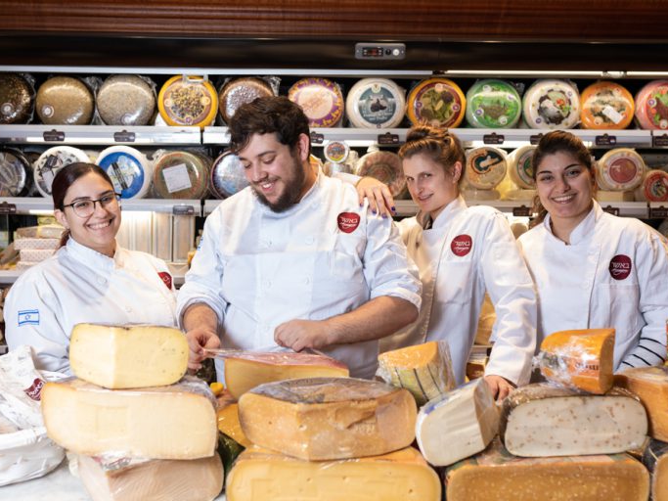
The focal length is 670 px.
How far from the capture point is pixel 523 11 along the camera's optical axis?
345 cm

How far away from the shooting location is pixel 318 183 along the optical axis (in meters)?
2.01

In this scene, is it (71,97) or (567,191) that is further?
(71,97)

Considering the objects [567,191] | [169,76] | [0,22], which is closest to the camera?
[567,191]

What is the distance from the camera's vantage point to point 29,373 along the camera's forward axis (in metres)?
1.50

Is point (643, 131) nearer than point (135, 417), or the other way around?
point (135, 417)

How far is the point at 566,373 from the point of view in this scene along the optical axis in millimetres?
1166

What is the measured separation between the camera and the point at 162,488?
113 centimetres

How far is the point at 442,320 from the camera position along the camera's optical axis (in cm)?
224

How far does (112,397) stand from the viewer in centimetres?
112

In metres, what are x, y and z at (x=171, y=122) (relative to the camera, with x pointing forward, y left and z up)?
(3.60, 0.87, 0.68)

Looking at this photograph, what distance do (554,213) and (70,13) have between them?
8.38ft

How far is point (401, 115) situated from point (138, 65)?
1.42 meters

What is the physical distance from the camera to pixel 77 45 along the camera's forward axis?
134 inches

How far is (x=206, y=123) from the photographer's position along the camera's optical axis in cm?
362

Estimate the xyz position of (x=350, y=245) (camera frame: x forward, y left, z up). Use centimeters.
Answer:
(192, -5, 2)

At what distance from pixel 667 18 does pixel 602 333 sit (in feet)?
9.61

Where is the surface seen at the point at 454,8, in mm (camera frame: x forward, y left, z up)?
(3429, -611, 1230)

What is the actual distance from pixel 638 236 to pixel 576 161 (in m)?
0.30

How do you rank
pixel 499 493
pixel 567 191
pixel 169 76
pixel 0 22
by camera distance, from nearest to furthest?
1. pixel 499 493
2. pixel 567 191
3. pixel 0 22
4. pixel 169 76

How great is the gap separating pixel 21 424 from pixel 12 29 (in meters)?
2.64

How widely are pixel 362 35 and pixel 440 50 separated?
1.38ft
